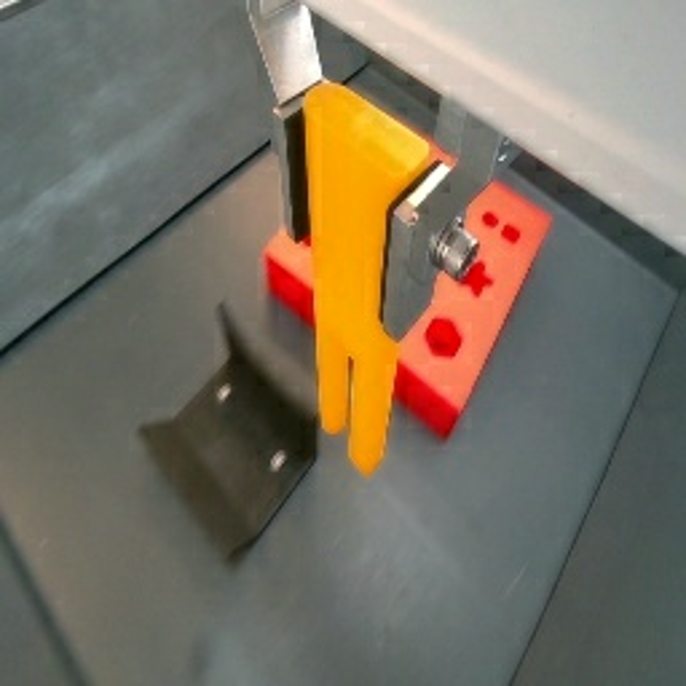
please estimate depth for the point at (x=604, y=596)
34.3cm
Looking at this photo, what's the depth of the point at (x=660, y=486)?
38.0cm
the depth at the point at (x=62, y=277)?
44.6cm
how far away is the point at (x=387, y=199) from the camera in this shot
11.5cm
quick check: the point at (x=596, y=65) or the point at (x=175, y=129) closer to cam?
the point at (x=596, y=65)
